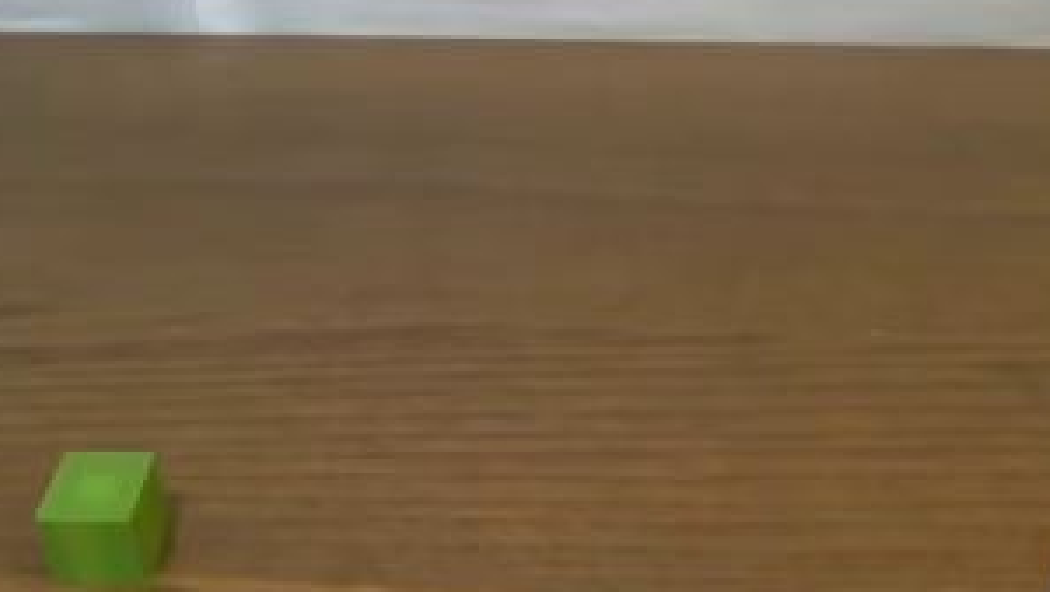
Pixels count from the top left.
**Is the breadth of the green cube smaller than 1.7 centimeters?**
no

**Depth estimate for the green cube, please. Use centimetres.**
around 30.6 centimeters

